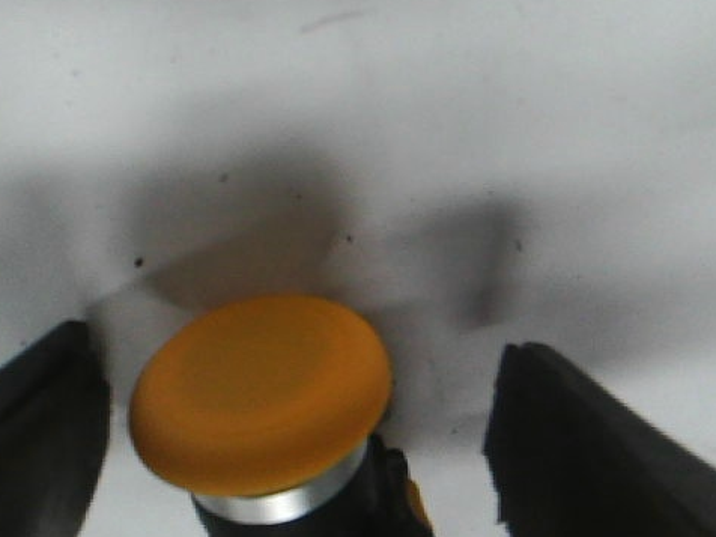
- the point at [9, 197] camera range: 4.1 inches.
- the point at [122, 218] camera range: 4.3 inches.
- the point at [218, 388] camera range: 4.2 inches.
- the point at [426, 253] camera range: 4.8 inches.
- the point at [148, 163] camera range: 4.2 inches.
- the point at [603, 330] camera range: 5.3 inches.
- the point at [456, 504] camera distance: 5.8 inches.
